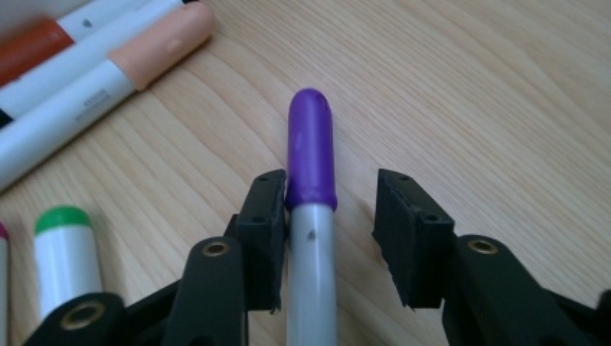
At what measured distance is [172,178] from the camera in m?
0.118

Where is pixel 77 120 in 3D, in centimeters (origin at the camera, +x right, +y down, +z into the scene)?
(-8.5, -2.0, 11.6)

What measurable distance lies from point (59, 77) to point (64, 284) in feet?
0.259

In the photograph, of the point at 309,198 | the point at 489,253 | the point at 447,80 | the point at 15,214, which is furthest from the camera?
the point at 447,80

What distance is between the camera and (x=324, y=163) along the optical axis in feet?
0.302

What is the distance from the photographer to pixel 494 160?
0.123m

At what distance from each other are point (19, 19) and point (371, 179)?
150 mm

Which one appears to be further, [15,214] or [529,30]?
[529,30]

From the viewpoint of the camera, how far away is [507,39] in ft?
0.485

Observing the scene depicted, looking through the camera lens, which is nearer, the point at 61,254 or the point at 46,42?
the point at 61,254

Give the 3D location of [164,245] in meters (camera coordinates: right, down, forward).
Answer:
(-0.048, 0.025, 0.108)

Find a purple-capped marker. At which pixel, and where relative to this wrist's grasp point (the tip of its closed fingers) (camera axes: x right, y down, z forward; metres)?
[310,160], offset (-0.007, -0.010, -0.021)

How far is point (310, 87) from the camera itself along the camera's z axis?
0.444ft

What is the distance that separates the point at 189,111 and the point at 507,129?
0.433 feet

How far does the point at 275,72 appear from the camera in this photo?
5.44 inches

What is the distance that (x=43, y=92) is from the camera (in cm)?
11.7

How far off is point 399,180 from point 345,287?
0.042 metres

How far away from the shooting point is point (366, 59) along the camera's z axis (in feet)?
0.465
